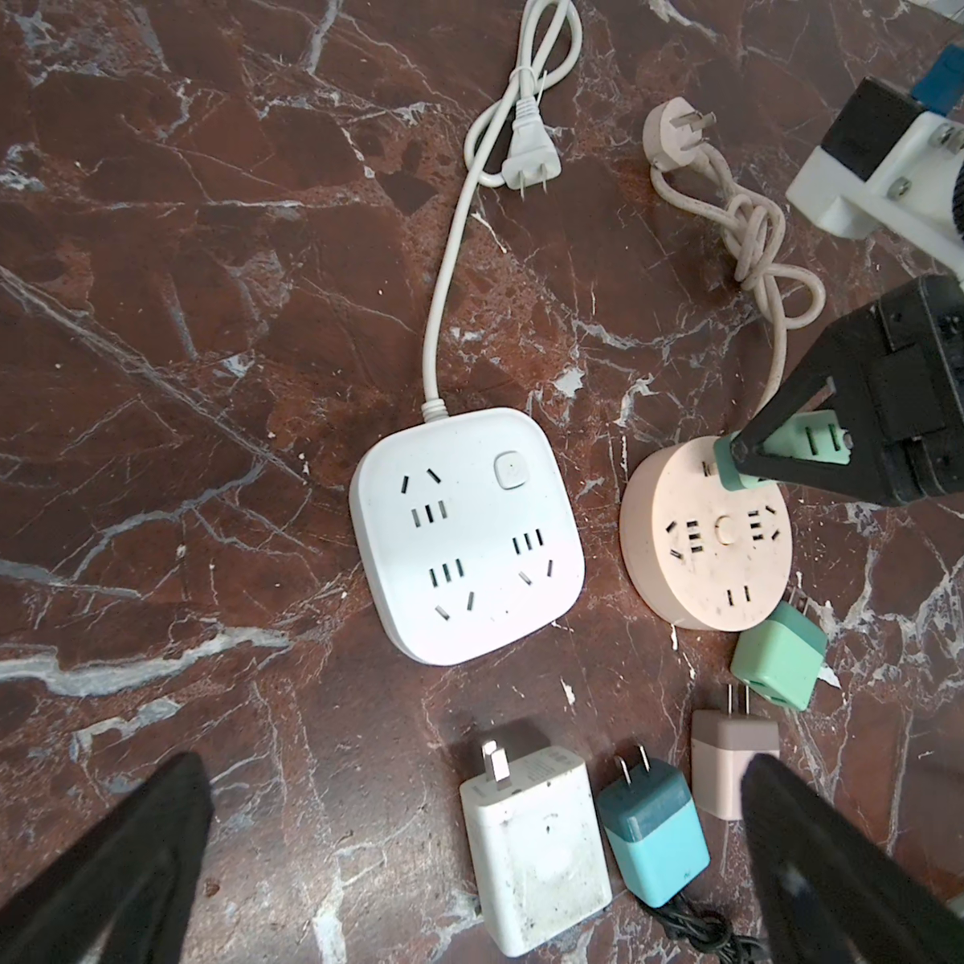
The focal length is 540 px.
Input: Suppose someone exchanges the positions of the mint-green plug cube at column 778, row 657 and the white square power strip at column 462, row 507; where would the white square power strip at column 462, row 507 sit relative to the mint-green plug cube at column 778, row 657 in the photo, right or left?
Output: right
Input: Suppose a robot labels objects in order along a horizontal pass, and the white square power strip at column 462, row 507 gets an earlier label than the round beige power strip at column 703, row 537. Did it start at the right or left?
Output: left
